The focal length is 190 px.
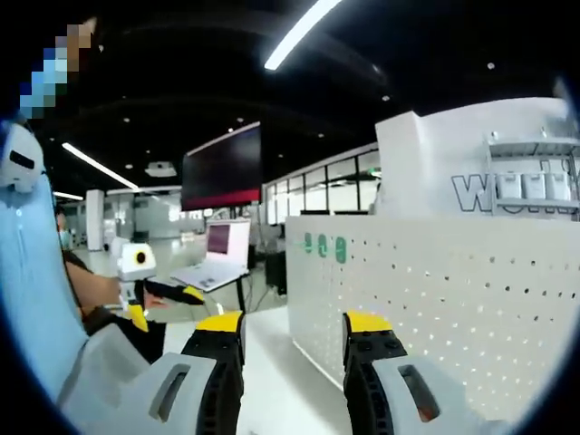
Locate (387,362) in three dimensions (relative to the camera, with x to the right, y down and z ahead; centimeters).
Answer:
(3.6, 5.4, 5.3)

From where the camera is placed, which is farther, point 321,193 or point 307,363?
point 321,193

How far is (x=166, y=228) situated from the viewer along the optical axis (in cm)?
440.1

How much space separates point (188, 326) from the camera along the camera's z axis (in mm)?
526

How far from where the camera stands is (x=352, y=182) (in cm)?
403.5

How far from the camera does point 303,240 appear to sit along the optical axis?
16.52 inches

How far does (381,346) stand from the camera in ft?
0.218

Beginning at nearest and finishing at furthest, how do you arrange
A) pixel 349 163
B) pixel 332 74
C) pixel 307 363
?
1. pixel 307 363
2. pixel 332 74
3. pixel 349 163

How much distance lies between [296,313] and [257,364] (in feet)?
0.583

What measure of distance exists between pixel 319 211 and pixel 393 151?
1.564m

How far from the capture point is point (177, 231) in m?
4.486

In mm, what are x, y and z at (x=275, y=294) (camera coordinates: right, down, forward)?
(-256, 1024, 2682)

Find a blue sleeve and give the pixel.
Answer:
(36, 300)

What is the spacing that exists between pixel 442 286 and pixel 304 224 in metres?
0.296

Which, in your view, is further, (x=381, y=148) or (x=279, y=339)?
(x=381, y=148)

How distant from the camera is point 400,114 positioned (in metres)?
2.147

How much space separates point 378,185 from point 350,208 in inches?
61.79

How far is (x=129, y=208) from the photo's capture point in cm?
399.2
